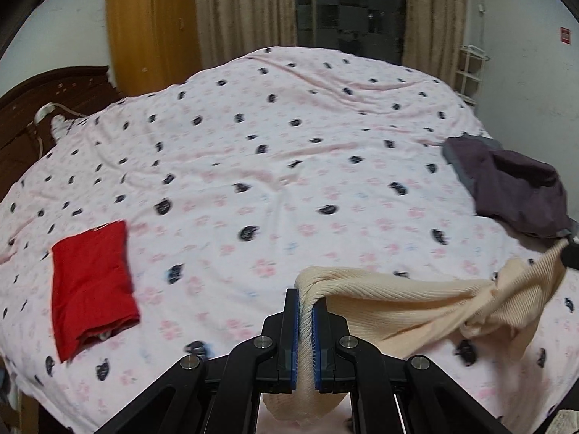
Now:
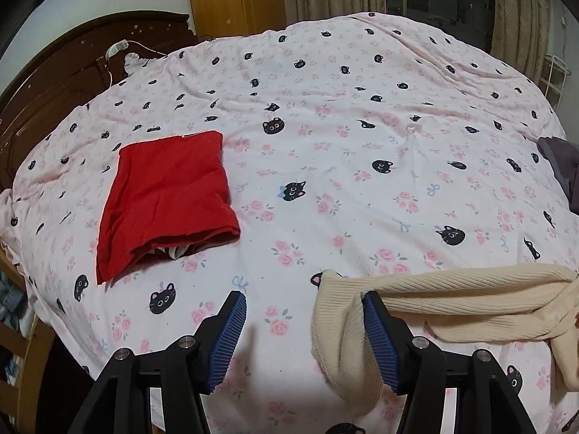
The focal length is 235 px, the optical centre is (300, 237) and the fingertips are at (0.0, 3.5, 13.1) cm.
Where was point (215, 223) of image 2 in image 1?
[120, 314]
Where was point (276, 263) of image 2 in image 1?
[163, 339]
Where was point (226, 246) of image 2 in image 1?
[133, 328]
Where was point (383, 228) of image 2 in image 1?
[236, 300]
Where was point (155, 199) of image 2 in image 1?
[82, 295]
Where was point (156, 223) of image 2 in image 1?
[86, 317]
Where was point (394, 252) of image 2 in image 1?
[240, 321]
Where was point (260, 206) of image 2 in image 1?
[152, 291]
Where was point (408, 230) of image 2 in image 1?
[256, 299]
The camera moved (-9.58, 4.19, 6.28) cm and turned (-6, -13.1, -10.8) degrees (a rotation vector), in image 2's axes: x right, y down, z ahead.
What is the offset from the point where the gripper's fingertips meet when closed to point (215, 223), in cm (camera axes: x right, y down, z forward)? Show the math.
Match in image 1: (120, 314)
Lens distortion: too large to triangulate
Depth ≈ 19.3 cm
Right of the camera ≈ -7.4 cm
Down from the camera ≈ -1.2 cm
Offset = (right, down, depth) - fingertips = (-7.4, -1.2, 19.3) - (0.0, 3.5, 13.1) = (-7.4, -4.7, 6.2) cm
Between the fingers? no
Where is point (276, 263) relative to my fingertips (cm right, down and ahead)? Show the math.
Match in image 1: (163, 339)
Lens distortion: too large to triangulate
Depth ≈ 18.6 cm
Right of the camera = (x - centre x) · depth / focal length = (276 - 300) · 18.6 / 235 = -1.9 cm
Down from the camera = (y - centre y) · depth / focal length = (263 - 237) · 18.6 / 235 = 2.1 cm
Offset = (right, down, depth) - fingertips = (-1.9, 2.1, 18.6) - (0.0, 3.5, 13.1) = (-1.9, -1.4, 5.5) cm
Between the fingers? no
